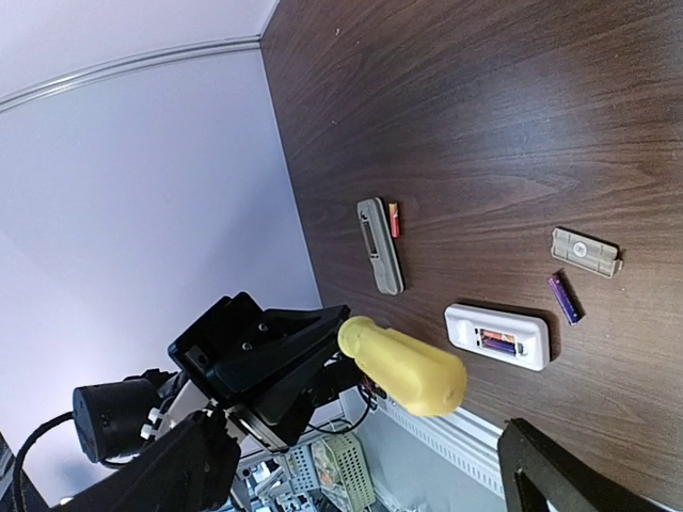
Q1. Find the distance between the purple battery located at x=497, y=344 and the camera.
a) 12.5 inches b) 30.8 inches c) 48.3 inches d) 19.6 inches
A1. a

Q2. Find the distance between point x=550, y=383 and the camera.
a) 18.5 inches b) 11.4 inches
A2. b

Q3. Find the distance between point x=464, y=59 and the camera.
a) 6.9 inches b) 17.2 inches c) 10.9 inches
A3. c

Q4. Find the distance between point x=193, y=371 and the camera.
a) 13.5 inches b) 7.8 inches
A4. b

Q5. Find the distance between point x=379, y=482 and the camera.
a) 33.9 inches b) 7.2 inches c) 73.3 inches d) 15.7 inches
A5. a

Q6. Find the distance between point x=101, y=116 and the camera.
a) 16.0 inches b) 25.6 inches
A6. b

